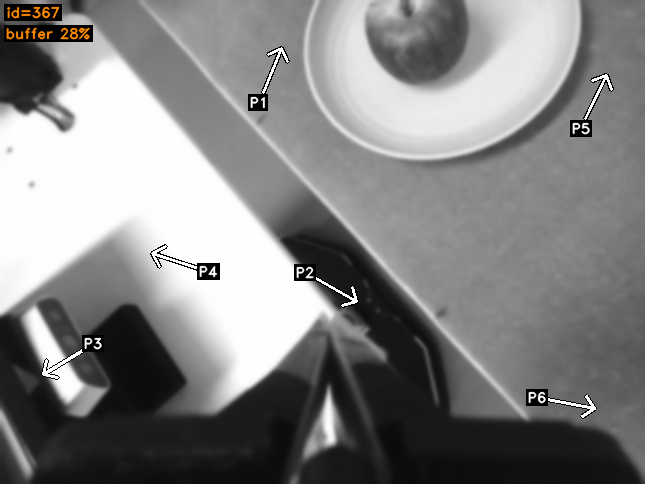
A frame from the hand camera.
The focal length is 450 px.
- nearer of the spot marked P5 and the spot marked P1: The spot marked P5.
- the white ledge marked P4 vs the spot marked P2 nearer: The white ledge marked P4.
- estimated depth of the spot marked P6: 0.295 m.
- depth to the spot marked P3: 0.298 m.
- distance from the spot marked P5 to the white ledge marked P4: 0.381 m.
